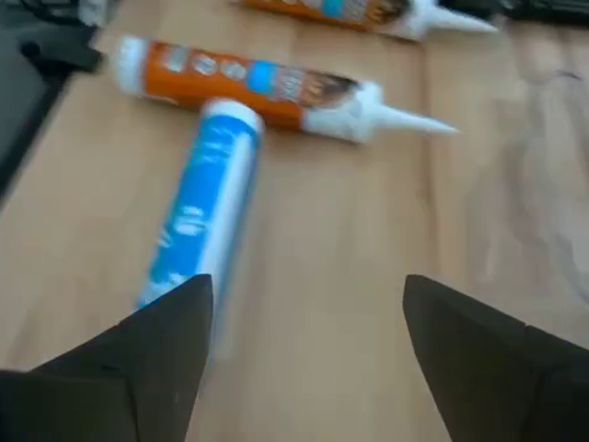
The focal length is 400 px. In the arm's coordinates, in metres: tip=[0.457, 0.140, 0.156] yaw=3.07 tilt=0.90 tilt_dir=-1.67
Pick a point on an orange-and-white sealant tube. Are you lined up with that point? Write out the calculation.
Orange-and-white sealant tube: at (404, 19)
Where the gripper would land if it went straight down: (281, 385)
Offset right in the image ≈ 0.123 m
Offset up in the image ≈ 0.333 m
Image right, in the arm's axes = (cos(yaw), sin(yaw)) = (cos(3.07), sin(3.07)) = (-0.997, 0.072)
Image up, in the arm's axes = (-sin(yaw), cos(yaw)) = (-0.072, -0.997)
Move = offset right × image right + offset up × image up = 0.123 × (-0.997, 0.072) + 0.333 × (-0.072, -0.997) = (-0.147, -0.323) m
Target = tip + move = (0.457, 0.140) + (-0.147, -0.323) = (0.310, -0.183) m
Length of the move = √((-0.147)² + (-0.323)²) = 0.355 m
Lined up (within 0.02 m)? 0.355 ≥ 0.02, so no
